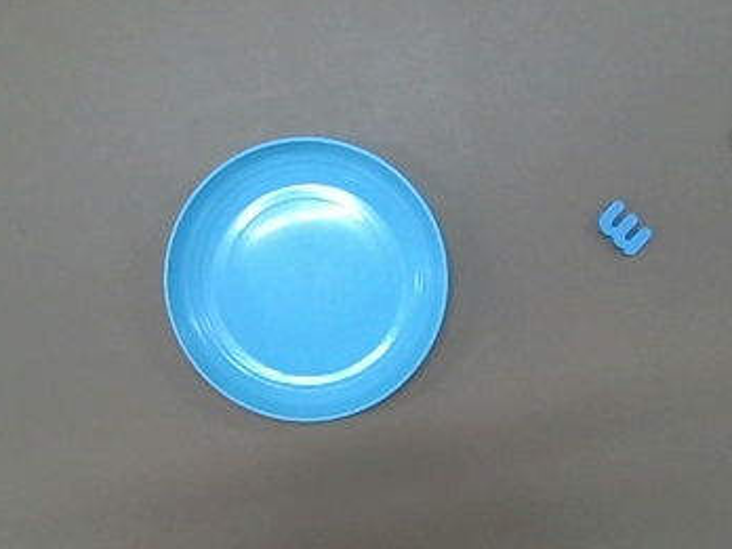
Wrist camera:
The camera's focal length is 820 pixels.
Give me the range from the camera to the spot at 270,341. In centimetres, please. About 58.4 centimetres
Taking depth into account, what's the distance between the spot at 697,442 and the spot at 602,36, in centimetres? About 30.0 centimetres
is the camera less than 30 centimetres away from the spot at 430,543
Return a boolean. False
